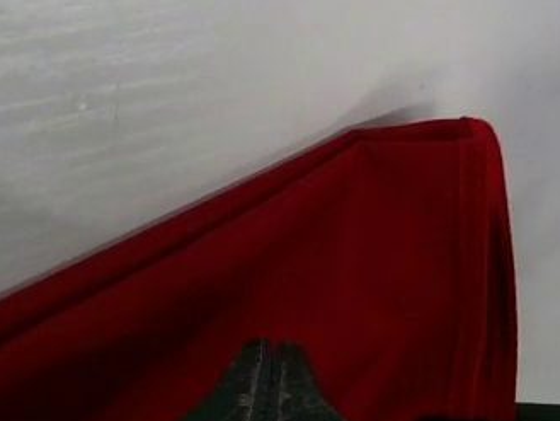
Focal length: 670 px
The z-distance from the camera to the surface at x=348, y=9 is 178 millimetres.
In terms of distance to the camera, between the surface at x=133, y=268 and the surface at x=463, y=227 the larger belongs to the surface at x=463, y=227.
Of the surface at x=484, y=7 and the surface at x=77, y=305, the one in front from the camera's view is the surface at x=77, y=305.
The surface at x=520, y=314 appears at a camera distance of 293 millimetres.
